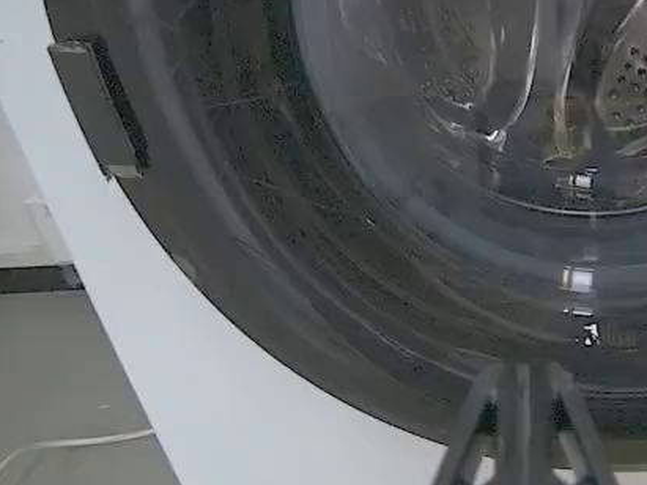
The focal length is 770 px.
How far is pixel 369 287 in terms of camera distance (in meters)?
0.411

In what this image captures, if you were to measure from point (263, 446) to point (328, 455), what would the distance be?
0.138 feet

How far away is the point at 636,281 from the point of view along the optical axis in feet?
1.359

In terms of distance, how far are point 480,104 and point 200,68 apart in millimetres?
137

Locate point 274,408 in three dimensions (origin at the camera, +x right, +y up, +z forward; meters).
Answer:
(-0.032, -0.106, 0.504)

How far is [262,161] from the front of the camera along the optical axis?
1.296 ft

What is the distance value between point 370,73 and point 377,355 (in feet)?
0.478

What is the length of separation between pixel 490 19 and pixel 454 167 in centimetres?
8.0

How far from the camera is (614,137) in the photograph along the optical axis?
412mm

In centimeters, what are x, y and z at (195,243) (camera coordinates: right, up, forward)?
(-6.0, -0.2, 41.0)

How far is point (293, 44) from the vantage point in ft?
1.282

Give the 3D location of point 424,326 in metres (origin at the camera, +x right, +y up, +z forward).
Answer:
(0.051, -0.045, 0.413)

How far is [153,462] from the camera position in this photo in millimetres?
882

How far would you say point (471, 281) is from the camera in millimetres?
425

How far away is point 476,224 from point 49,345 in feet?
2.764

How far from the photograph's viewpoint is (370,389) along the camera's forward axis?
432 mm

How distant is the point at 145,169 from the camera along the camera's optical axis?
1.273 ft

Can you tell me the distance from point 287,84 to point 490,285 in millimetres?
147
